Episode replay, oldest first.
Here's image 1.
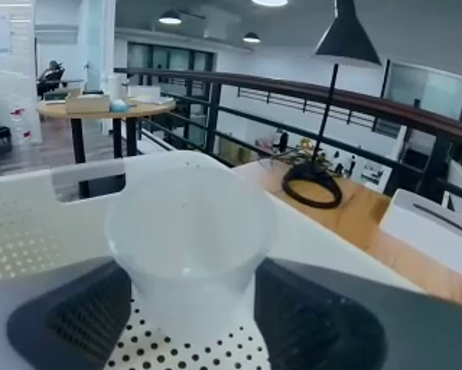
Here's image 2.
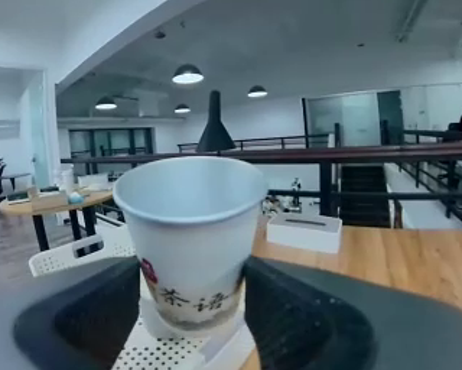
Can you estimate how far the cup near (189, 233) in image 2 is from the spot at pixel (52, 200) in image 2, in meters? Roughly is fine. 1.44
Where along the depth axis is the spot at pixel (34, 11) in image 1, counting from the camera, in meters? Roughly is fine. 1.35
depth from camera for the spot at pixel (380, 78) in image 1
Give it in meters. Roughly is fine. 4.60
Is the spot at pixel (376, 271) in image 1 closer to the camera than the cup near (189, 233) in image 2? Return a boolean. False
